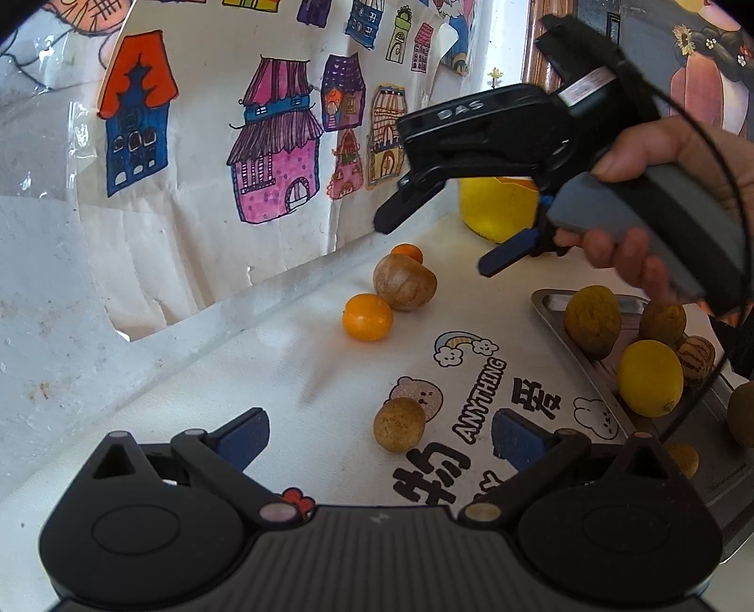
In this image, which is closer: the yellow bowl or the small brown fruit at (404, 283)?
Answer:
The small brown fruit.
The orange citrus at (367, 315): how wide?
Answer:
Around 4 cm.
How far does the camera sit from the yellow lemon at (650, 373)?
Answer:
Around 19 cm.
